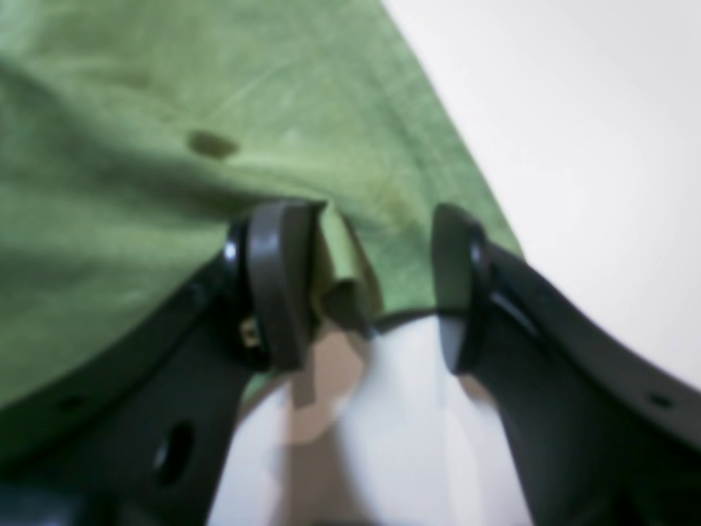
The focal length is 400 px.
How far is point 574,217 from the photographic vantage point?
0.362 ft

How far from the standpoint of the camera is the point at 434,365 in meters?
0.11

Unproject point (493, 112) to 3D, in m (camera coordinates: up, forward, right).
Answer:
(0.044, 0.116, 0.042)

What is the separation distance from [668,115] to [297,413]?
5.40 inches

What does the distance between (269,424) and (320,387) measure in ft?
0.06

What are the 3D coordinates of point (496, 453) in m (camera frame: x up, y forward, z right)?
(-0.051, 0.106, 0.040)

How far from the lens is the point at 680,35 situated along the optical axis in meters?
0.12

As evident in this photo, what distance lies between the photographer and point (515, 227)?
11.1 centimetres

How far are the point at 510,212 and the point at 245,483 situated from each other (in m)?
0.10

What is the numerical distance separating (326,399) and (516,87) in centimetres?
10.6

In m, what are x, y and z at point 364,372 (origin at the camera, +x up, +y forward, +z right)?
(-0.030, 0.111, 0.004)

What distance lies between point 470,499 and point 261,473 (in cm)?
5.7

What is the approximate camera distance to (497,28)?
0.389 feet

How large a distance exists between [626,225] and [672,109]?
0.127ft

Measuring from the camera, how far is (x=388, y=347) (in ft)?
0.35

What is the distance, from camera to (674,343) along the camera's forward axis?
4.14 inches

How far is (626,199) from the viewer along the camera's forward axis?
0.361 feet

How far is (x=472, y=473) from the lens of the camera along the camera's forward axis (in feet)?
0.35
